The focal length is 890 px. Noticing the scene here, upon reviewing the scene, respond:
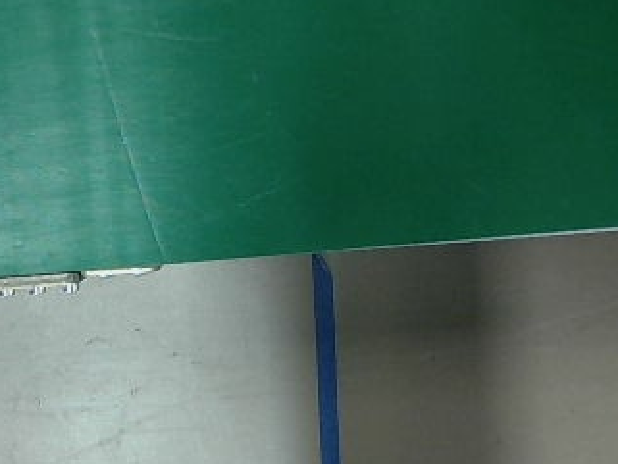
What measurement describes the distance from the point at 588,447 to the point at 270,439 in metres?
0.165

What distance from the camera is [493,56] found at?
37.9 centimetres

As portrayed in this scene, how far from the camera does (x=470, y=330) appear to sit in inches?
18.17

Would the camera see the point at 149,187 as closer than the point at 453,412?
Yes

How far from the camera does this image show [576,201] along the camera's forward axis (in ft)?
1.270

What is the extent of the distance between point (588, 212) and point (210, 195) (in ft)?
0.524

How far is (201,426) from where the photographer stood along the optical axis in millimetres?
460

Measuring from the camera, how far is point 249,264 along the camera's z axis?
0.452 metres

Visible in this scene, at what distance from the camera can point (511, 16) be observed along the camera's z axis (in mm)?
378

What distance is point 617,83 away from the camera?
0.383 m

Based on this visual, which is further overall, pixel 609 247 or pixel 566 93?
pixel 609 247

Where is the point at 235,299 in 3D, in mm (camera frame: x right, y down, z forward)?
(-37, 34, 453)

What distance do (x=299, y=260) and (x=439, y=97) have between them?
0.118m

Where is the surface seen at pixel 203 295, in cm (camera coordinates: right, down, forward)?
(-5.4, 3.2, 45.2)

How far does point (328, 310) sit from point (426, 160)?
11.0cm

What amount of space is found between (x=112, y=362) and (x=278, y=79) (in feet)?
0.579

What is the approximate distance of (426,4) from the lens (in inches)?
14.77

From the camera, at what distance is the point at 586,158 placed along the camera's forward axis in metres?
0.386

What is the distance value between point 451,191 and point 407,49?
62 mm

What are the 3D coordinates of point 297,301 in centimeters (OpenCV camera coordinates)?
(-0.6, 3.5, 45.5)

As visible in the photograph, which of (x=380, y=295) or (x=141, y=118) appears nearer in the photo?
(x=141, y=118)
